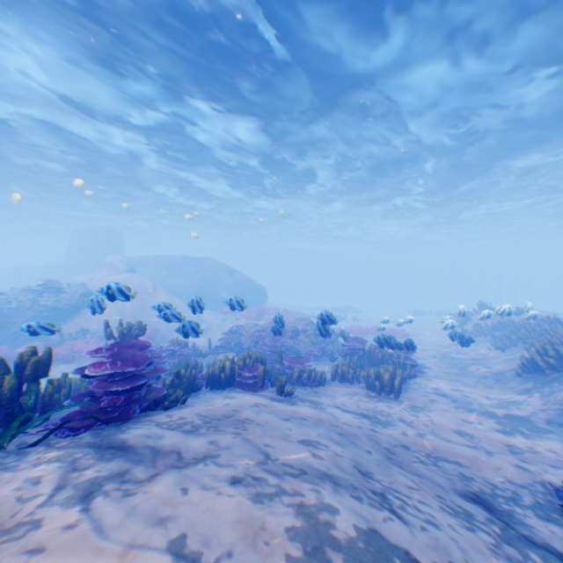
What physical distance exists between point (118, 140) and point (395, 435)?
2185 cm

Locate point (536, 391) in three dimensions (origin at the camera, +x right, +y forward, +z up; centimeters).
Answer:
(763, 843, -331)

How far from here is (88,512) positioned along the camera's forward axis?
2135 mm

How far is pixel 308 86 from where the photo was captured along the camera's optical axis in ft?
43.3

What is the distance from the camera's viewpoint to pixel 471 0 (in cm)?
916

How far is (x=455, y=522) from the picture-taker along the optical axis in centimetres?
313

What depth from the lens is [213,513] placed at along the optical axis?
212 centimetres

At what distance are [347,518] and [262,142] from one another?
19443 millimetres

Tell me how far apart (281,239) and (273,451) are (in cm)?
5290

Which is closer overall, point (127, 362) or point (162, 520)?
point (162, 520)

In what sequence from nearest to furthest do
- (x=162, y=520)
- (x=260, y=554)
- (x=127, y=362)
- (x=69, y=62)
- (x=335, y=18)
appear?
(x=260, y=554) < (x=162, y=520) < (x=127, y=362) < (x=335, y=18) < (x=69, y=62)

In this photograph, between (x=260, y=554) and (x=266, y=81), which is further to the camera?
(x=266, y=81)

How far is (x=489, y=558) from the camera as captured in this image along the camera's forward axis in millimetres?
2709

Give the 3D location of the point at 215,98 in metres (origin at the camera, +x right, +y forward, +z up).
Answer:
(-3.32, 14.08, 9.17)

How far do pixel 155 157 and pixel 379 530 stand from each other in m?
23.8

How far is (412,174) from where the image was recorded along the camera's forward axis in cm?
2309

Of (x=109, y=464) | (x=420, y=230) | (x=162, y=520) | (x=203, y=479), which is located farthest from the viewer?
(x=420, y=230)

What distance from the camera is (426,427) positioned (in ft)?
21.9

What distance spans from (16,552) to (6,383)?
3525 mm

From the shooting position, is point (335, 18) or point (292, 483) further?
point (335, 18)

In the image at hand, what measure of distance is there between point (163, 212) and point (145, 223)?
2529 cm

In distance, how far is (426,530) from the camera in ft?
8.76

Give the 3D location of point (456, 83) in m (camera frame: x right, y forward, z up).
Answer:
(7.96, 12.83, 9.04)
